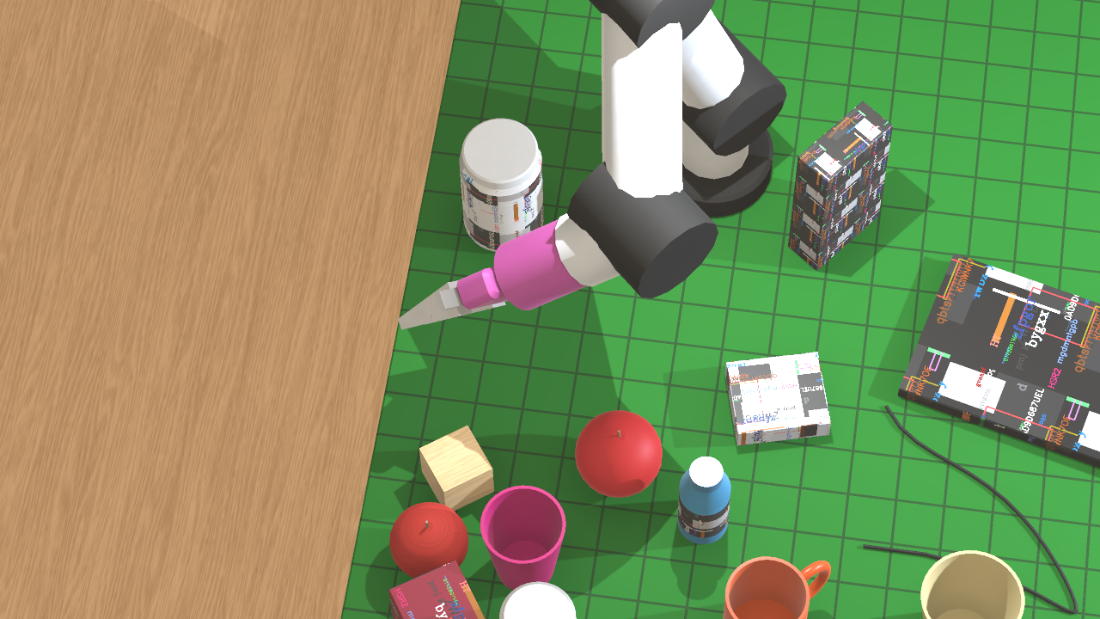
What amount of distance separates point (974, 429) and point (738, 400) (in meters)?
0.22

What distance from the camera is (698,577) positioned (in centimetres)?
276.9

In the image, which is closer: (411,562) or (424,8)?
(411,562)

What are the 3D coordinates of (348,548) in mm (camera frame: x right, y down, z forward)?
(-245, 291, 3710)

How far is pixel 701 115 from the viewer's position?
280.6 centimetres

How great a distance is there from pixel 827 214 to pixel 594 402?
279mm

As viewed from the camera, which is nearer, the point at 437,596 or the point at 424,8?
the point at 437,596

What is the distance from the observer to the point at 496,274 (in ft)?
8.80

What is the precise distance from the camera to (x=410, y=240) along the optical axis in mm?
3913

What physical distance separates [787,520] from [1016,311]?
11.97 inches

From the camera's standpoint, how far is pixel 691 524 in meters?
2.75

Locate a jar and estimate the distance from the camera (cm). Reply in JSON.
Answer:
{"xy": [501, 182], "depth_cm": 281.7}

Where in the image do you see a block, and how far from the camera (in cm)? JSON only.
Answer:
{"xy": [456, 468], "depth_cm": 276.9}

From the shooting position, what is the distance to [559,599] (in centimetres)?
262.8

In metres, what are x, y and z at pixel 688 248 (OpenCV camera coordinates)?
(0.118, -0.052, 2.607)

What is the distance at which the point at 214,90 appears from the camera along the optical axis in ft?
13.21

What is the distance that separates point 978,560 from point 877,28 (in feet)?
2.04

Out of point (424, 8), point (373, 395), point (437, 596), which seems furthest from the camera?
point (424, 8)

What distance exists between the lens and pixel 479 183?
2827 millimetres
